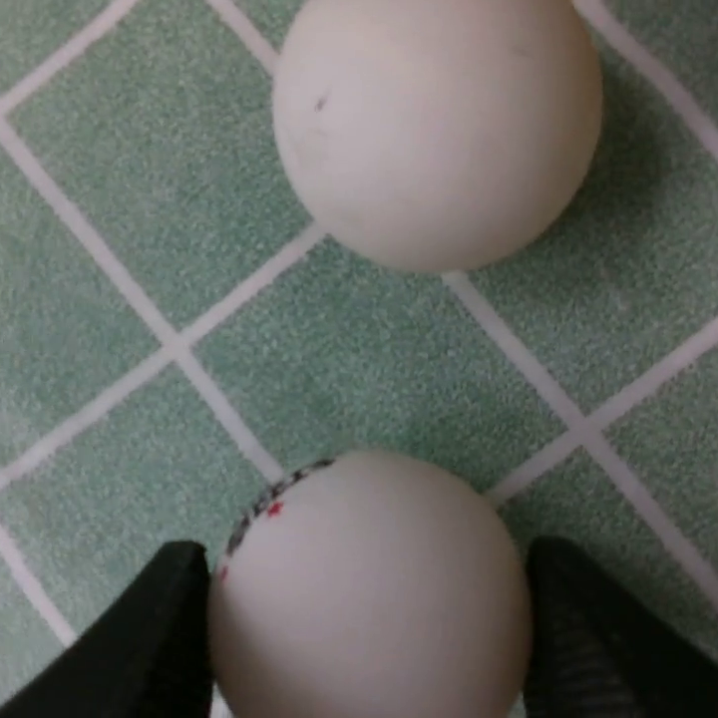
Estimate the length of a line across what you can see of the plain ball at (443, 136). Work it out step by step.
True span: about 3.9 cm
Edges: (274, 136), (599, 136)
Span in pixels = 599 - 274 = 325 px
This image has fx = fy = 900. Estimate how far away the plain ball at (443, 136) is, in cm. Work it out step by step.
Distance from the camera = focal length * true span / span in pixels = 900 * 3.9 / 325 = 10.8 cm
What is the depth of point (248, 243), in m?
0.141
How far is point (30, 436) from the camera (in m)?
0.146
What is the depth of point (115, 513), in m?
0.143
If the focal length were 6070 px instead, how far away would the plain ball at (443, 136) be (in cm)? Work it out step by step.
Distance from the camera = focal length * true span / span in pixels = 6070 * 3.9 / 325 = 72.8 cm
